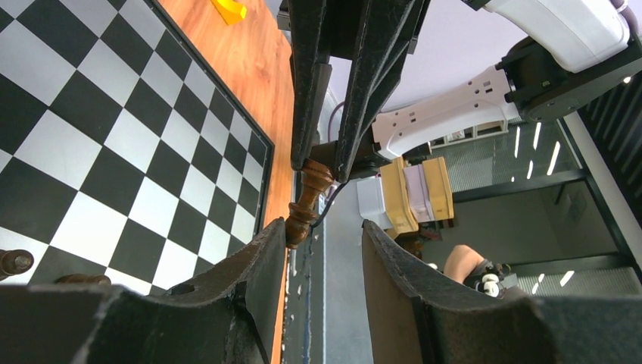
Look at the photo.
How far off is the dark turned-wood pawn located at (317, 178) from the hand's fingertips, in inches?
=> 0.8 inches
